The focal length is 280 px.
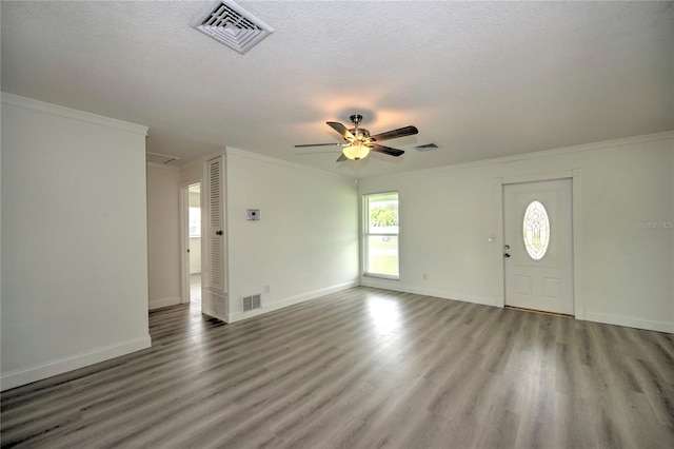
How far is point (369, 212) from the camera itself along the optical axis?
22.1 ft

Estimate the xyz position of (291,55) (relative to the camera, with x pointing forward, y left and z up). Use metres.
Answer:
(1.93, 0.32, 1.16)

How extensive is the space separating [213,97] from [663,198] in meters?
5.54

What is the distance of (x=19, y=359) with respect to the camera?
254 cm

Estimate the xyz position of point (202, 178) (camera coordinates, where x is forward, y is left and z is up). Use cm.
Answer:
(462, 222, 76)

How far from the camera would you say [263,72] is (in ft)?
7.00

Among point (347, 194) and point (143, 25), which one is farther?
point (347, 194)

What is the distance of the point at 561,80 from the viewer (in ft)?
7.50

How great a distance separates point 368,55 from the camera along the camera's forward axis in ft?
6.36

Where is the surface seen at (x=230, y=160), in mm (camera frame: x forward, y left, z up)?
(4207, 1606, 957)

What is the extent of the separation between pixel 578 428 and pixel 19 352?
15.1 ft

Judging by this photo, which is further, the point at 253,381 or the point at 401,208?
the point at 401,208

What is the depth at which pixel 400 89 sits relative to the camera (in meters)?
2.40

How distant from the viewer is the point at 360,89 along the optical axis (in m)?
2.39

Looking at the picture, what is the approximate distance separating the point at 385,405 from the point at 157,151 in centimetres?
452

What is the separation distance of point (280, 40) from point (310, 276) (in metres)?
4.28

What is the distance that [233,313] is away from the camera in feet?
13.8

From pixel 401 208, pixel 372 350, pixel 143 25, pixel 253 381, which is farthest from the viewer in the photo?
pixel 401 208

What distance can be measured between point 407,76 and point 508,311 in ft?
13.7

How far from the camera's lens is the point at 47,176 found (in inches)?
106

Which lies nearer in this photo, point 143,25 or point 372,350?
point 143,25

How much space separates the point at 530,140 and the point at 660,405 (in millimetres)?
3086

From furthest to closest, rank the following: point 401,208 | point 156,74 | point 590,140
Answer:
point 401,208
point 590,140
point 156,74
